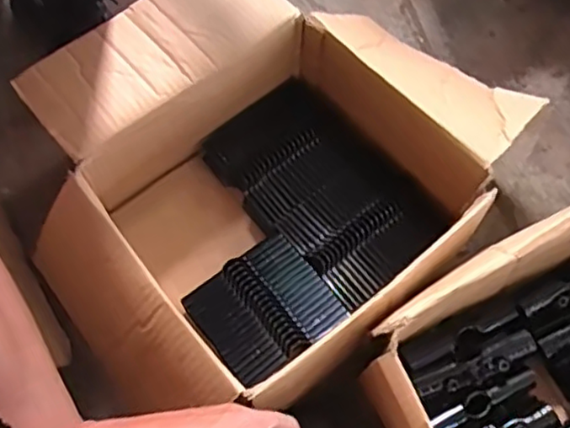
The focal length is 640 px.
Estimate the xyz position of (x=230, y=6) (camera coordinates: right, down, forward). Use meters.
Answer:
(-0.061, -0.230, 0.687)

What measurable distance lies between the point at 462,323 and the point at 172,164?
1.189 ft

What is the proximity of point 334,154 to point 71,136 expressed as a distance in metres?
0.302

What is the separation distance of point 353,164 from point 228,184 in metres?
0.148

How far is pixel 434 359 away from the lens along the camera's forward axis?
2.058ft

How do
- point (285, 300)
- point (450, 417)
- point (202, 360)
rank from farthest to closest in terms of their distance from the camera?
point (285, 300) > point (450, 417) > point (202, 360)

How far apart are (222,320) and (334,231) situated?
0.157m

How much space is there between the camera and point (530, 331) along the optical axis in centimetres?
64.1

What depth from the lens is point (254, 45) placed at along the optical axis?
68.1 centimetres

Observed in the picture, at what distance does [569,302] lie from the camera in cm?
65.8

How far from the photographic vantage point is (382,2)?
0.895 metres

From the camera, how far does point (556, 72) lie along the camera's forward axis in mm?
846

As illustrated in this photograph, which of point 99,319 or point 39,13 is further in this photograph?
point 39,13

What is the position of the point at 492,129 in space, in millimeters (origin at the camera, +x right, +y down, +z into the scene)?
(215, -89, 665)

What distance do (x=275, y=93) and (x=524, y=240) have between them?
1.096ft

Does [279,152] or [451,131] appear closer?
[451,131]

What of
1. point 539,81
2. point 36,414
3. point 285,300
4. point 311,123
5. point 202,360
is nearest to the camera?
point 36,414

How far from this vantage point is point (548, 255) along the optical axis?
0.638m

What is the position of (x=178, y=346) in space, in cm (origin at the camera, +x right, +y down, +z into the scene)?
(-9.4, 11.5, 56.5)

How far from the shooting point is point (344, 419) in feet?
2.141

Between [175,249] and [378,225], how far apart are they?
229 mm

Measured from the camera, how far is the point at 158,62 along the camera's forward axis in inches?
26.57

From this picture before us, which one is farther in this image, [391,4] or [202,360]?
[391,4]
